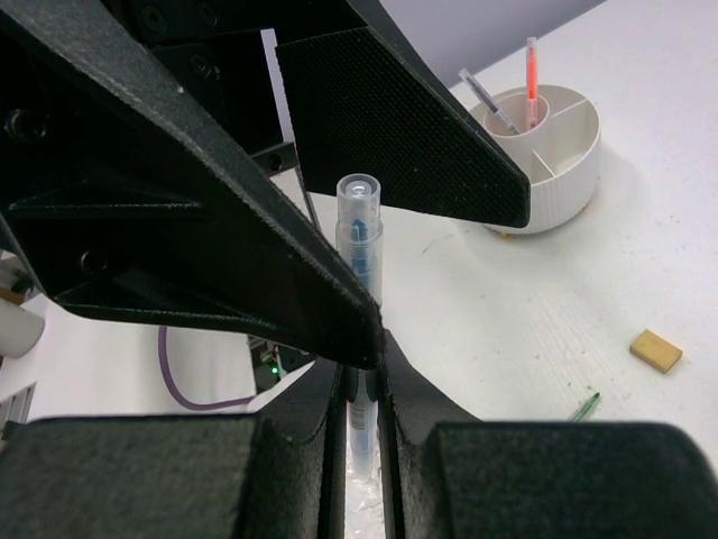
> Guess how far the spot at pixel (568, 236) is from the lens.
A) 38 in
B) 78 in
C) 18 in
C
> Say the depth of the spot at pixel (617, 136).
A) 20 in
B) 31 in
A
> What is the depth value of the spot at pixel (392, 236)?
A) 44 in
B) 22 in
B
